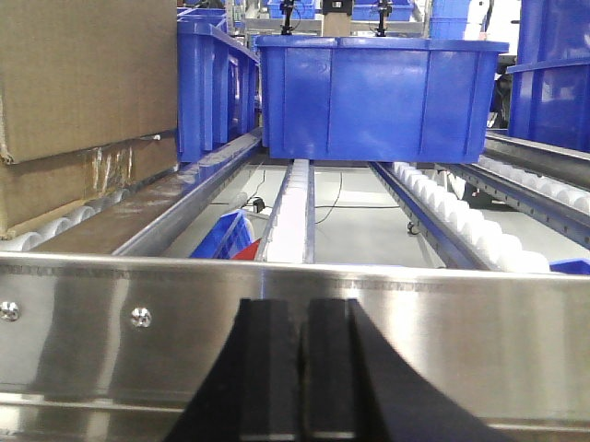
Please report the distance between the lens and the carton @ (x=88, y=78). Answer in cm. Answer in a sentence. Its depth is about 36.0 cm.
Please report the distance between the lens and the spot at pixel (x=98, y=370). Answer in cm. Answer in a sentence. Its depth is about 21.2 cm.
Please report the distance between the lens and the spot at pixel (x=419, y=135). Answer in cm. Answer in a sentence. Its depth is about 67.4 cm.
Please report the distance between the lens and the spot at pixel (x=348, y=402). Answer in cm. Answer in a sentence. Its depth is about 7.9 cm.
Please report the distance between the lens and the spot at pixel (x=474, y=215). Answer in cm. Answer in a sentence. Its depth is about 41.2 cm.
Please report the distance between the lens and the spot at pixel (x=200, y=47). Answer in cm. Answer in a sentence. Its depth is about 55.1 cm.
Could you estimate how far the spot at pixel (x=505, y=261) is from the camera in cm? Answer in a sentence. Its depth is about 29.8 cm.
Distance of the spot at pixel (x=372, y=128) from camera < 31 cm? No.
